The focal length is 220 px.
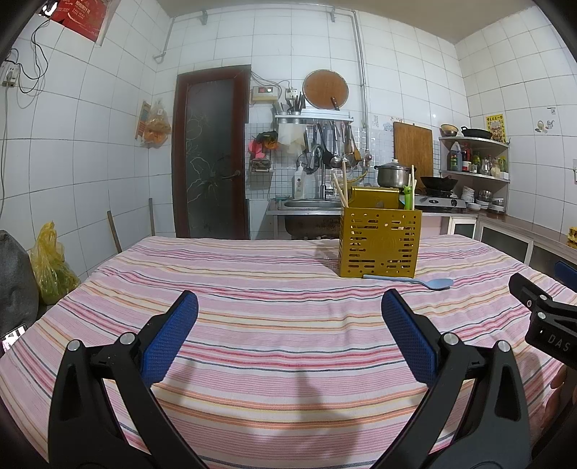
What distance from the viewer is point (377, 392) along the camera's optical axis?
151mm

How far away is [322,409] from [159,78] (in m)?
2.277

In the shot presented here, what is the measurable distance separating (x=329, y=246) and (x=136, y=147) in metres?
1.688

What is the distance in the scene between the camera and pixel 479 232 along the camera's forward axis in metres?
1.195

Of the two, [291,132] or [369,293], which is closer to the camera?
[369,293]

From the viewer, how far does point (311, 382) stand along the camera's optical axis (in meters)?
0.173

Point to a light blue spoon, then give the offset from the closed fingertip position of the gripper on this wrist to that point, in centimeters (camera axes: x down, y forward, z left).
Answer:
(411,280), offset (5.5, 21.5, -21.9)

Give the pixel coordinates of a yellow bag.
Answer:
(51, 267)

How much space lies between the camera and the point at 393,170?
1309 mm

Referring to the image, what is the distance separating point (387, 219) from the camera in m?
0.367

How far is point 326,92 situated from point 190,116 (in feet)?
3.667

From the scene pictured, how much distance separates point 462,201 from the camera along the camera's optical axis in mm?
1263

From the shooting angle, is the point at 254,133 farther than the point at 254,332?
Yes

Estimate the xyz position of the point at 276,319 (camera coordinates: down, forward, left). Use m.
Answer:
(0.116, 0.274, 0.016)

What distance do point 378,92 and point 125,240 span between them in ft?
7.638

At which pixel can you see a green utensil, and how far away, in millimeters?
(408, 197), 405 millimeters

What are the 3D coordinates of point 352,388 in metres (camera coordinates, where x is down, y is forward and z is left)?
(0.145, 0.160, -0.059)

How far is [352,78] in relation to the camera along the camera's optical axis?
150.0 centimetres

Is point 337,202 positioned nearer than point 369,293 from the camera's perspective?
No

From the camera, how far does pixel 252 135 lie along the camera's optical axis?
5.187 feet

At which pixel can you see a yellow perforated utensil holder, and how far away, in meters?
(379, 244), 0.377 meters

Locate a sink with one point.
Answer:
(307, 206)
